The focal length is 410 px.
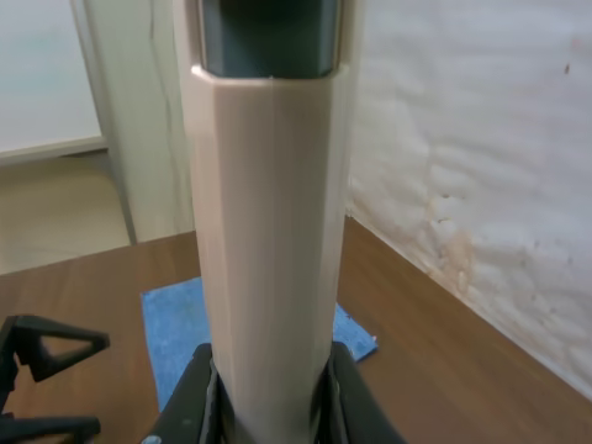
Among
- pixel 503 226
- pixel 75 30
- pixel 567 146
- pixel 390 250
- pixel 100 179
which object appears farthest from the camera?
pixel 100 179

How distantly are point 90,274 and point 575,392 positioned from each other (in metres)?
0.817

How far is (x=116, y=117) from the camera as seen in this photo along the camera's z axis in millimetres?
1369

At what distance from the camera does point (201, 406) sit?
6.8cm

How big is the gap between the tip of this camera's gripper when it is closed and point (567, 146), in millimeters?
519

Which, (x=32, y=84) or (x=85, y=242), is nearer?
(x=32, y=84)

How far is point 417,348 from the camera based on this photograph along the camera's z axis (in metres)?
0.595

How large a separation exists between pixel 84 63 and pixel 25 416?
1.112 m

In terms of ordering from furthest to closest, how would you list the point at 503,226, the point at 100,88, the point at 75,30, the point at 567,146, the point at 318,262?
the point at 100,88 → the point at 75,30 → the point at 503,226 → the point at 567,146 → the point at 318,262

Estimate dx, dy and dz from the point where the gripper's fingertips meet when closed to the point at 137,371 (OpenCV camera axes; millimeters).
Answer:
(-222, 185, 465)

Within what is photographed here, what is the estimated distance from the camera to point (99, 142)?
134.5 cm

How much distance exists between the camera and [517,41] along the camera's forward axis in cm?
51.9

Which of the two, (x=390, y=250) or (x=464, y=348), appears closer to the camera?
(x=464, y=348)

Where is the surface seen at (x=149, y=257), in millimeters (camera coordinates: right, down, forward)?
(-311, 75, 839)

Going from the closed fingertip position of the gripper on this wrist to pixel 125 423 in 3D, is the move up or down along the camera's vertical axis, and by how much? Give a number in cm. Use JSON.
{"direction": "down", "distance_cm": 22.2}

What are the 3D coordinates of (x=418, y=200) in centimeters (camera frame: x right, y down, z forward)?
(21.8, -3.9, 73.9)

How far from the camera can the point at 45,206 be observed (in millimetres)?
1393

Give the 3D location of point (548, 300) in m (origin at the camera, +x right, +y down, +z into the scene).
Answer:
(0.327, 0.102, 0.545)

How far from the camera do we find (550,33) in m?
0.484

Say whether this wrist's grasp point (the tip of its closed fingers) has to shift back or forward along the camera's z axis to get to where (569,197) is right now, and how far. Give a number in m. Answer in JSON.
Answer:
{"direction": "forward", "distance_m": 0.399}

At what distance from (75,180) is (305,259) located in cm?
156.6

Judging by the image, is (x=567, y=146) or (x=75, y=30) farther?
(x=75, y=30)

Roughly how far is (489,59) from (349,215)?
0.480 meters

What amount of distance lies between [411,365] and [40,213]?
138.2 centimetres

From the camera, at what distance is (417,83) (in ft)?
2.258

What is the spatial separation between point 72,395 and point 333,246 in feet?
1.979

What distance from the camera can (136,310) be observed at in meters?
0.685
